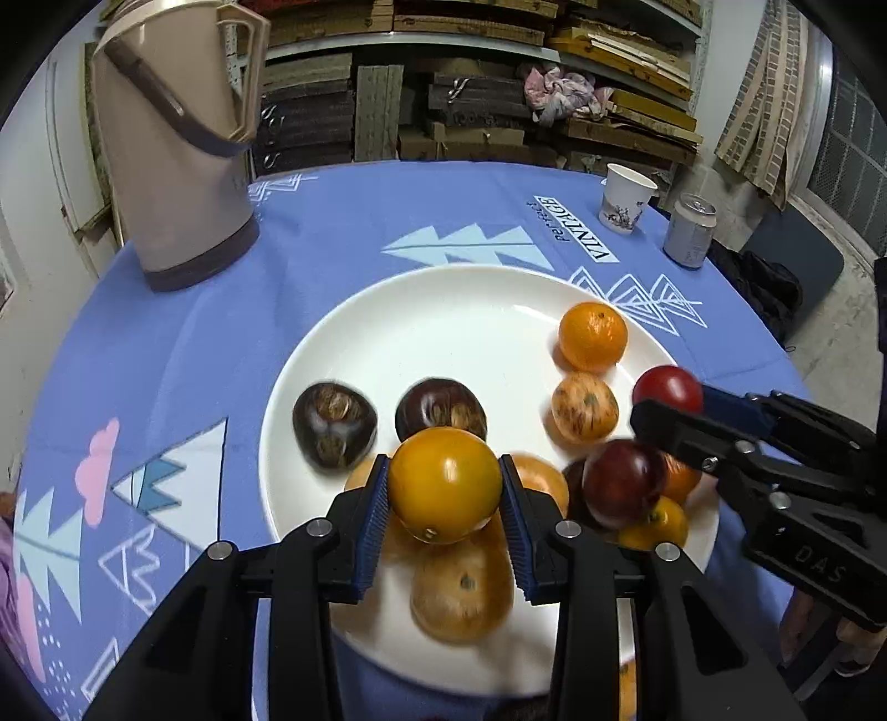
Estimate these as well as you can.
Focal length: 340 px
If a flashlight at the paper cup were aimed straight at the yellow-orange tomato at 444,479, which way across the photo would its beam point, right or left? left
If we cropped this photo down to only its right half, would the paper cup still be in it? yes
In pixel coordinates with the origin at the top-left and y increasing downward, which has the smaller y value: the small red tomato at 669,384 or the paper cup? the paper cup
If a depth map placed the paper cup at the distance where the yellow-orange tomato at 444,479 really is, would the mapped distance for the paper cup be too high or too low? too low
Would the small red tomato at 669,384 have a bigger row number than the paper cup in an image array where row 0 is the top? yes
